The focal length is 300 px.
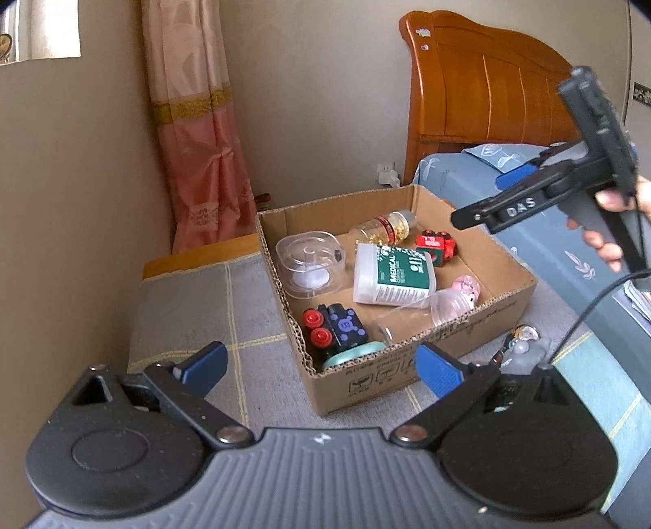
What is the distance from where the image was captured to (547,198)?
0.154 meters

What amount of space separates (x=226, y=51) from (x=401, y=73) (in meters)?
0.690

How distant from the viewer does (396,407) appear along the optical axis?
0.822ft

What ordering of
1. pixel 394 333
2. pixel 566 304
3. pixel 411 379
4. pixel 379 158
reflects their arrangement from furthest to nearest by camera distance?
pixel 379 158 → pixel 566 304 → pixel 394 333 → pixel 411 379

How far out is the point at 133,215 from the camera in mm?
516

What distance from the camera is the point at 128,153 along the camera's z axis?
0.504 m

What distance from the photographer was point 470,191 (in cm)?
84.2

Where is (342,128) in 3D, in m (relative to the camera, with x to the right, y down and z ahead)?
(0.083, -0.581, 1.121)

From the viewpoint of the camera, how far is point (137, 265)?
0.506 metres

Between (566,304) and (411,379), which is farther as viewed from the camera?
(566,304)

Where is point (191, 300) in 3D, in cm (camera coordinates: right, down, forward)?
(-16.4, 3.4, 35.4)

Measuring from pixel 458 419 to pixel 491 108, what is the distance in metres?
1.390

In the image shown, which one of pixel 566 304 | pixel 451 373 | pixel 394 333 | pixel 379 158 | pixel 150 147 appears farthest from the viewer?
pixel 379 158

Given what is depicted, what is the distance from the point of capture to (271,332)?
32.1 centimetres

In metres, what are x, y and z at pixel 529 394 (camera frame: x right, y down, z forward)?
(0.059, 0.035, 0.066)

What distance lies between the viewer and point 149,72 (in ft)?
1.796

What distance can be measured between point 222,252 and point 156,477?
0.410 metres

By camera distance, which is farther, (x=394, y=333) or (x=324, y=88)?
(x=324, y=88)

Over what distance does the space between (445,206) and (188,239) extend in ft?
2.194

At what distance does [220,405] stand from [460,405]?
24.2cm

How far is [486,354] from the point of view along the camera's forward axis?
28.5 centimetres

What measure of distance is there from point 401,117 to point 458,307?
114.5cm

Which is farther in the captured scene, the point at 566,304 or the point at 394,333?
the point at 566,304
